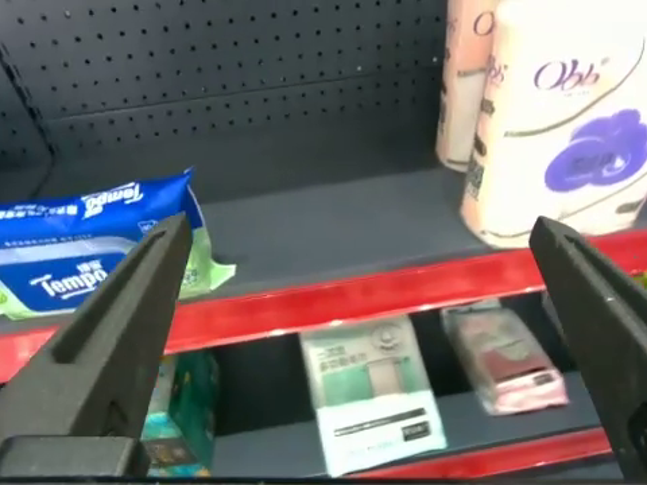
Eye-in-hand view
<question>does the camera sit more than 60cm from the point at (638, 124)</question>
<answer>No.</answer>
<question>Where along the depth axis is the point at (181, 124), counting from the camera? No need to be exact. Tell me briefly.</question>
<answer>Roughly 57cm.</answer>
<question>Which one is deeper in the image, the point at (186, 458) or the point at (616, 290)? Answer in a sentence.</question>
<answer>It would be the point at (186, 458).</answer>
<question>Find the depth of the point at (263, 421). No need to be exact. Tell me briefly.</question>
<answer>69cm from the camera.</answer>
